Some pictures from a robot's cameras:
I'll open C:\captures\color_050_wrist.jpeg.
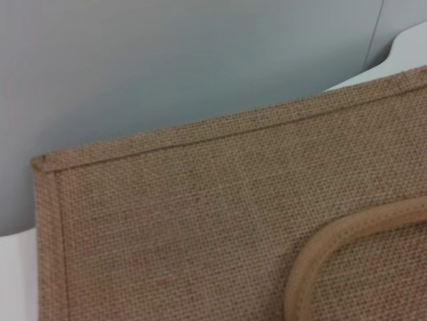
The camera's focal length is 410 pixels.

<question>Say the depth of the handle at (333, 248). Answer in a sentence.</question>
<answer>The distance between the lens and the handle at (333, 248) is 21.1 cm.</answer>
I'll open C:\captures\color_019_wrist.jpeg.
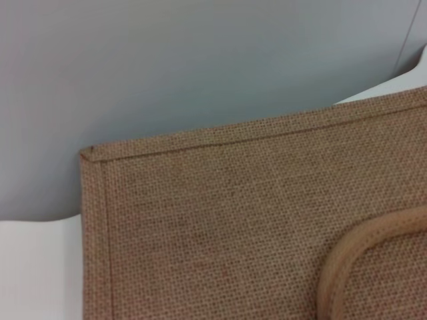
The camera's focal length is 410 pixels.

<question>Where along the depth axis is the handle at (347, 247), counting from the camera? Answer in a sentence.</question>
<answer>The handle at (347, 247) lies at roughly 22.5 cm from the camera.</answer>
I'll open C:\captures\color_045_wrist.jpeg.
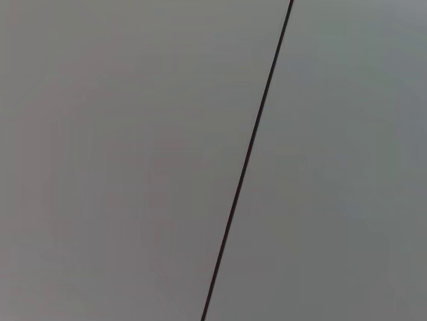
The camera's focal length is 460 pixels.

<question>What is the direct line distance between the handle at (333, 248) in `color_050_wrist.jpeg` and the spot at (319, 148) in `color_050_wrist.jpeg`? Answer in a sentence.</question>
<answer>A straight line from the handle at (333, 248) in `color_050_wrist.jpeg` to the spot at (319, 148) in `color_050_wrist.jpeg` would be 6.1 cm long.</answer>
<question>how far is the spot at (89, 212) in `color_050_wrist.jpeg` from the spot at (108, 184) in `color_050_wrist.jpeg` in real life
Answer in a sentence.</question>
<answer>Measured point to point, the spot at (108, 184) in `color_050_wrist.jpeg` and the spot at (89, 212) in `color_050_wrist.jpeg` are 1.8 cm apart.</answer>
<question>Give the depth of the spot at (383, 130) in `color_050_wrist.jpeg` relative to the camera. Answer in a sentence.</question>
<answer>In camera coordinates, the spot at (383, 130) in `color_050_wrist.jpeg` has a depth of 24.9 cm.</answer>
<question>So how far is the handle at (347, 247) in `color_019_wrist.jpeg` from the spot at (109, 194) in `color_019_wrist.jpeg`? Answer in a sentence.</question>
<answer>The vector from the handle at (347, 247) in `color_019_wrist.jpeg` to the spot at (109, 194) in `color_019_wrist.jpeg` has a length of 14.2 cm.</answer>
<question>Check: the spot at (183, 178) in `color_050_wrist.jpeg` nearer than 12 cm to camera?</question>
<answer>no</answer>
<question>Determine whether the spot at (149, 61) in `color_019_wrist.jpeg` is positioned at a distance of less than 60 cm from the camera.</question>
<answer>yes</answer>
